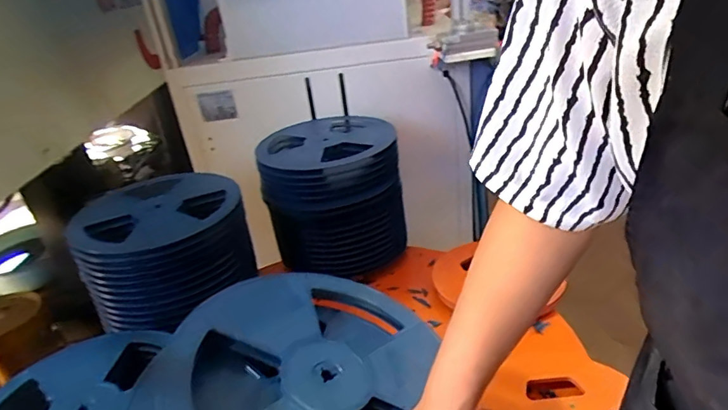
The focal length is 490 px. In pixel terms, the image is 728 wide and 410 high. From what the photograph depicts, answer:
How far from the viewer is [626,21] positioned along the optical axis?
8.96 inches

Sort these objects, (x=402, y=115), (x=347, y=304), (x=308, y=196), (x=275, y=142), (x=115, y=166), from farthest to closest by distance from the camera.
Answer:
(x=115, y=166)
(x=402, y=115)
(x=275, y=142)
(x=308, y=196)
(x=347, y=304)

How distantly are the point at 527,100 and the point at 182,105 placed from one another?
1080mm

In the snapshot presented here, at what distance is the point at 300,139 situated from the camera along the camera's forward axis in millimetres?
1129

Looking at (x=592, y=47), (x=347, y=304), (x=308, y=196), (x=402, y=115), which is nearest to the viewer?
(x=592, y=47)

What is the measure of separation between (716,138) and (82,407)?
2.551 feet

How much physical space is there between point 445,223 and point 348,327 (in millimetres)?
830

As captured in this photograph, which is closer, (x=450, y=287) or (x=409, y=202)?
(x=450, y=287)

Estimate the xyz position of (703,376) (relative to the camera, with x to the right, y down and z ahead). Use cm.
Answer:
(15.2, 7.6, 21.8)

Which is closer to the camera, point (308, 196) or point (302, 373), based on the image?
point (302, 373)

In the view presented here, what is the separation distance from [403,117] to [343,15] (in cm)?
43.2

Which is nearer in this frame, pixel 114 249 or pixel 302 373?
pixel 302 373

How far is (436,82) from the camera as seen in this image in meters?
1.283

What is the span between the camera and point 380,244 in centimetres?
109.8

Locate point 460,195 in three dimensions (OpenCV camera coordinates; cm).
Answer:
(27.7, -2.6, 139.7)

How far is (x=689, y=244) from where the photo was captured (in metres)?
0.215

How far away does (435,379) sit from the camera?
16.99 inches

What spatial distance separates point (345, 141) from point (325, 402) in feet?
2.233

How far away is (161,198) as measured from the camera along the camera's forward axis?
977 millimetres

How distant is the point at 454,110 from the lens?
1.333 metres

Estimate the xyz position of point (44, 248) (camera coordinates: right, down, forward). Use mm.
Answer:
(-1289, 175, 1969)

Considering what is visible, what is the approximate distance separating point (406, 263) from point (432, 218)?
262 mm

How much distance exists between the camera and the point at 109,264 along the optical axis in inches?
32.88
